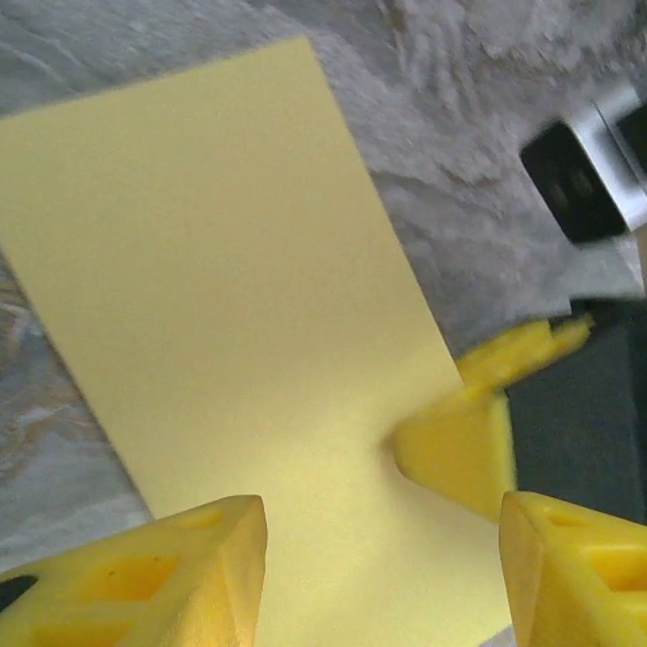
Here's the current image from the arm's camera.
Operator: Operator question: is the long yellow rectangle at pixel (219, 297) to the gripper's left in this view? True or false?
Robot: true
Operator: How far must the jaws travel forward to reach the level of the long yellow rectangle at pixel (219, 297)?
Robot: ~2.9 inches
